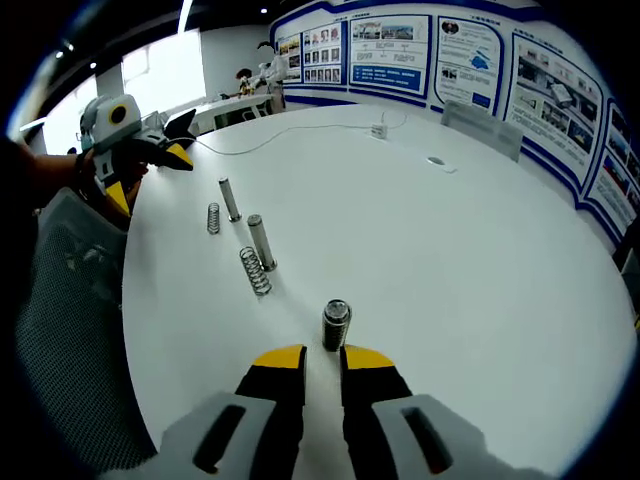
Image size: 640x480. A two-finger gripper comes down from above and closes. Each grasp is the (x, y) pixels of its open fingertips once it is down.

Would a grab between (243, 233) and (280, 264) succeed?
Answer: Yes

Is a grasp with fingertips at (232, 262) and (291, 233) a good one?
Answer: Yes

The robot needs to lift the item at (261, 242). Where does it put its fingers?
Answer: [[242, 249], [276, 234]]

